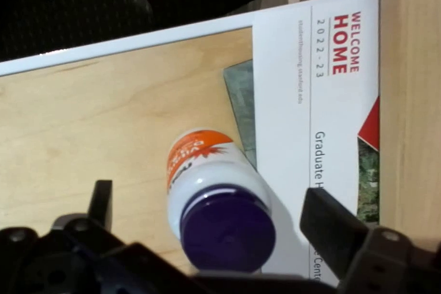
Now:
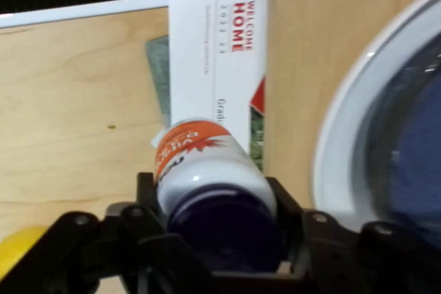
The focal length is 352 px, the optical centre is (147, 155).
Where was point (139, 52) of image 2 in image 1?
[216, 81]
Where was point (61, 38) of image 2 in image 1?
[127, 71]
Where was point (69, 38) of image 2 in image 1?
[136, 70]
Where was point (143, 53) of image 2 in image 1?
[221, 81]
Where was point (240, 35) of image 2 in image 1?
[343, 54]
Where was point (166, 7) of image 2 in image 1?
[250, 28]
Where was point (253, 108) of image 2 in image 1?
[361, 141]
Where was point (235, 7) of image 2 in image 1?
[336, 21]
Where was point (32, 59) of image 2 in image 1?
[96, 95]
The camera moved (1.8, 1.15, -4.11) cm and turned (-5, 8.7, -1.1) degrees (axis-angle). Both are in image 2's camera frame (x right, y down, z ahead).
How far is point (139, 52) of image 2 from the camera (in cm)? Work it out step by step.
In image 1: (216, 81)
Lens distortion: small
Without the rotation = (216, 81) rotated by (5, -8.7, 1.1) degrees = (164, 51)
Parallax in x = 164 - 139 = 25 px
Pixels from centre = 164 - 147 = 17 px
Depth = (focal length * move right - pixels from centre * move ahead) / parallax = (352 * 1.8 - 17 * (-4.11)) / 25 = (633.6 - (-69.87)) / 25 = 703.47 / 25 = 28.1 cm
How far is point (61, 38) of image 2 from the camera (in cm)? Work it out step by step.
In image 1: (127, 71)
Lens distortion: small
Without the rotation = (127, 71) rotated by (5, -8.7, 1.1) degrees = (73, 35)
Parallax in x = 73 - 61 = 12 px
Pixels from centre = 73 - 147 = -74 px
Depth = (focal length * move right - pixels from centre * move ahead) / parallax = (352 * 1.8 - (-74) * (-4.11)) / 12 = (633.6 - 304.14) / 12 = 329.46 / 12 = 27.5 cm
